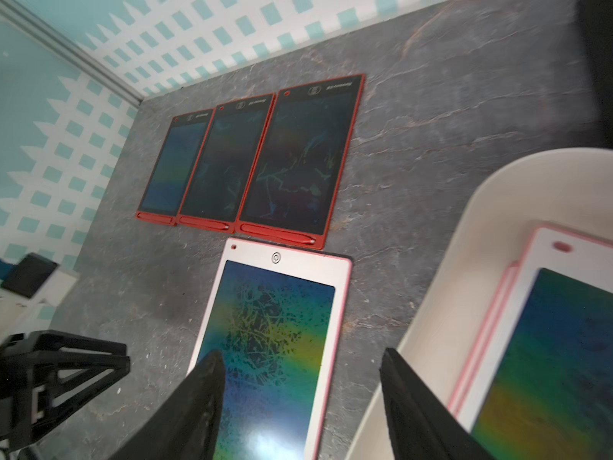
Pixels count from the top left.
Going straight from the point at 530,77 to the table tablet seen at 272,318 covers 34.3 cm.
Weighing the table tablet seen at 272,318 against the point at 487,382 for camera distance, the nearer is the point at 487,382.
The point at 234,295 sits 33.5 cm from the camera.
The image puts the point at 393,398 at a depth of 8.7 cm.
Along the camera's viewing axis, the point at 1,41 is 52.5 cm out.
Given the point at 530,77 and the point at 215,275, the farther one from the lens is the point at 215,275.
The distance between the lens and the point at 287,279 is 30.3 cm.
